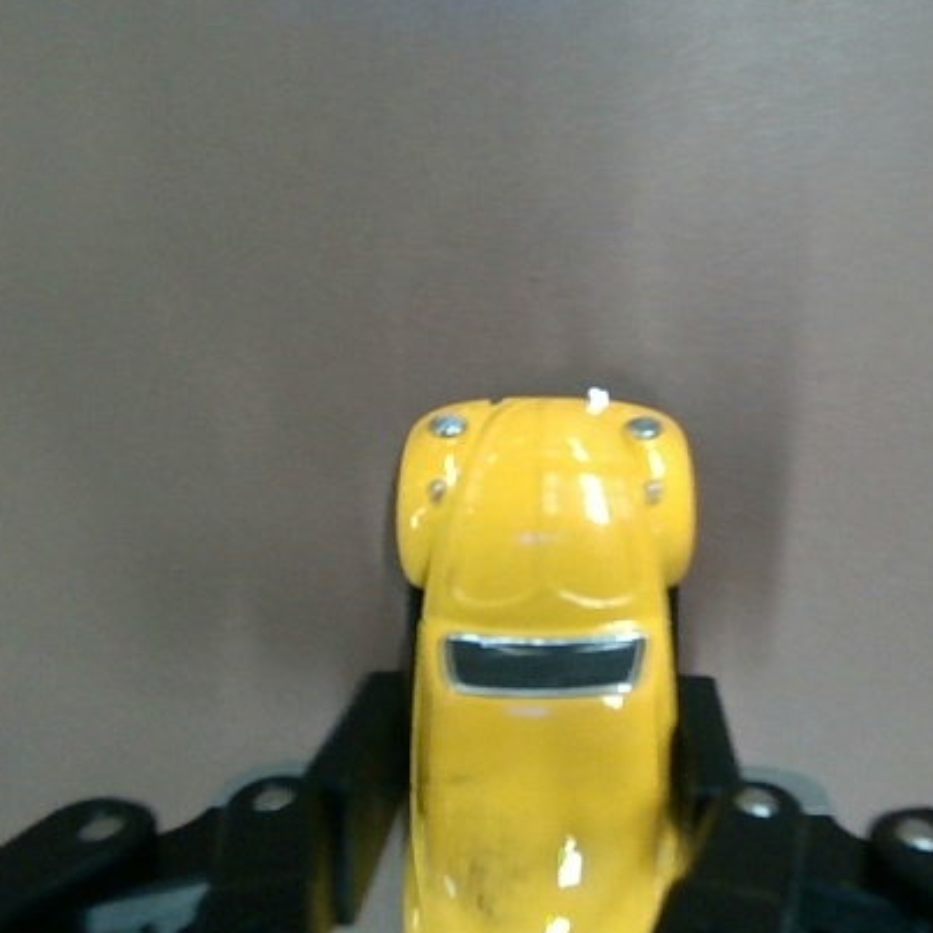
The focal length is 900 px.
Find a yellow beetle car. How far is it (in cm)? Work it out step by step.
Position in the image: (545, 649)
Edges: (415, 669), (674, 669)
Apparent size = 674 − 415 = 259 px
True size ≈ 3.8 cm
Depth = focal length × true size / apparent size = 900 × 3.8 / 259 = 13.2 cm
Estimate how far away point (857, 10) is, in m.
0.156
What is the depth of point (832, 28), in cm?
15.6
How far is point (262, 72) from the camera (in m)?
0.150
